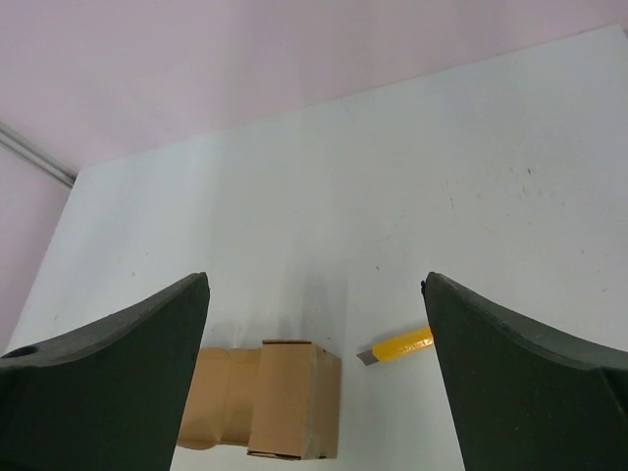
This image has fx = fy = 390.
Prompt: How far off is pixel (325, 370) from whoever took this picture in mm? Tell me briefly.
Response: Roughly 425 millimeters.

Prompt: Estimate the real-world distance between pixel (600, 269) and pixel (325, 370). (Unit: mm) Tell me briefly.
Response: Close to 327 millimeters.

Prompt: Estimate depth: pixel (268, 216). (Unit: mm) Tell me briefly.
Response: 631 millimeters, roughly.

